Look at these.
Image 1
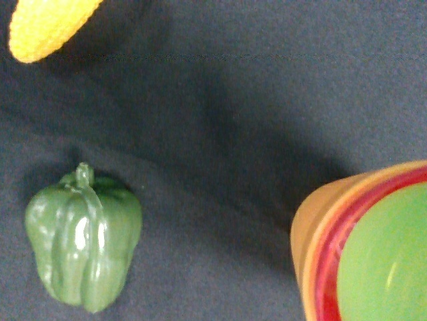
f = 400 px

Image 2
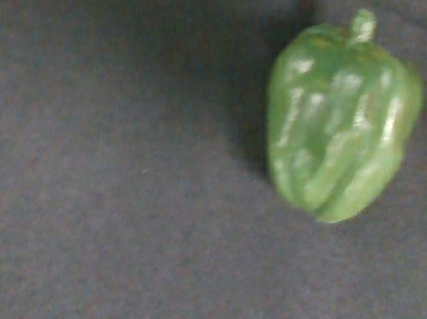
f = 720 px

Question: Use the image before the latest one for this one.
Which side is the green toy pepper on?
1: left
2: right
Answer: 1

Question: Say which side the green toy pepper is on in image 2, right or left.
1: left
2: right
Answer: 2

